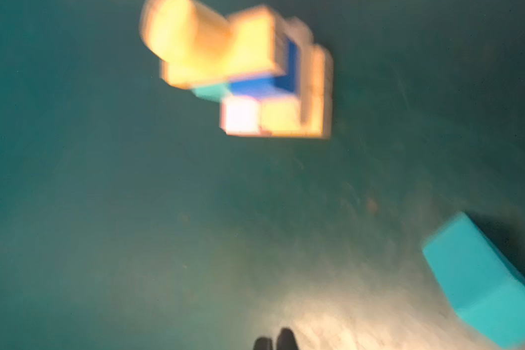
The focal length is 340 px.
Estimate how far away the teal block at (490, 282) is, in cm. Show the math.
True span ~ 3.1 cm
Edges: (457, 313), (511, 265)
Span in pixels = sqrt((511 - 457)**2 + (313 - 265)**2) = 72 px
Distance from the camera = focal length * true span / span in pixels = 340 * 3.1 / 72 = 14.6 cm
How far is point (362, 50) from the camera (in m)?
0.212
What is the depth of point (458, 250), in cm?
17.1
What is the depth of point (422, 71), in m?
0.192
